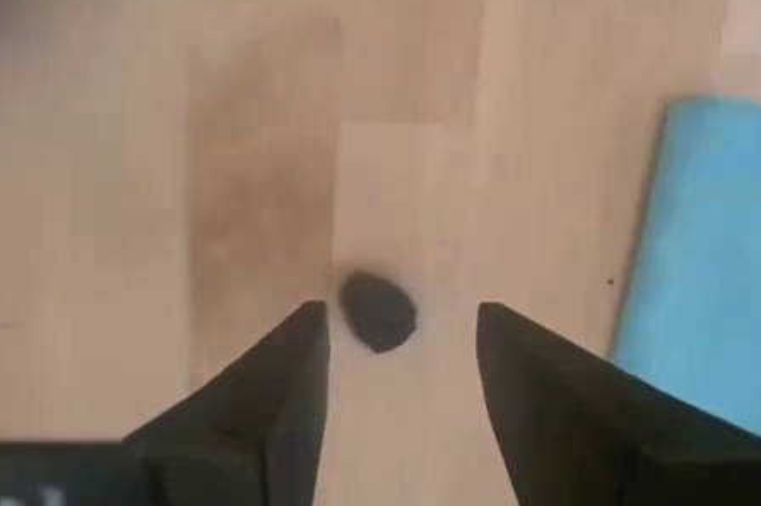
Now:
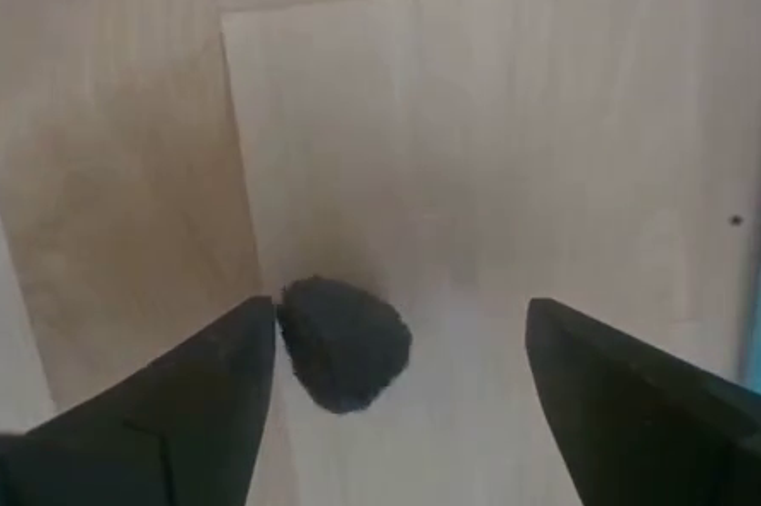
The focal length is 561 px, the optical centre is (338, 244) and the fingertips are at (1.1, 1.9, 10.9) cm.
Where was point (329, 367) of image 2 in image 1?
[374, 324]
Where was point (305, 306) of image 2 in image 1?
[357, 288]
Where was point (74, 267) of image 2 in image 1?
[227, 253]
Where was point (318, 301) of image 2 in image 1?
[365, 286]
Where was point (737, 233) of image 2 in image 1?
[610, 288]
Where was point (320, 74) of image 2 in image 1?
[388, 164]
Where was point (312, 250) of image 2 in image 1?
[365, 259]
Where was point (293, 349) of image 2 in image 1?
[347, 310]
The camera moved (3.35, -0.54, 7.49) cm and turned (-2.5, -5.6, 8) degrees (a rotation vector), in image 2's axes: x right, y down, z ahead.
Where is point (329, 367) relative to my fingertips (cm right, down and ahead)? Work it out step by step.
Match in image 1: (374, 324)
Lens distortion: small
Corrected for the turn = (374, 324) rotated by (2.5, 5.6, -8) degrees = (438, 290)
Shift in x = 438 - 329 = 109 px
Pixels from centre = 438 - 338 = 100 px
Depth = (focal length × move right - pixels from centre × move ahead) / shift = (561 × 3.35 - 100 × 7.49) / 109 = (1879.35 - 749) / 109 = 1130.35 / 109 = 10.4 cm
Right of the camera = (x - centre x) × depth / focal length = (329 - 338) × 10.4 / 561 = -0.2 cm
Down from the camera = (y - centre y) × depth / focal length = (367 - 244) × 10.4 / 561 = 2.3 cm
From the fingertips = (right, down, depth) - fingertips = (-0.2, 2.3, 10.4) - (1.1, 1.9, 10.9) = (-1.3, 0.4, -0.5) cm
Between the fingers? yes
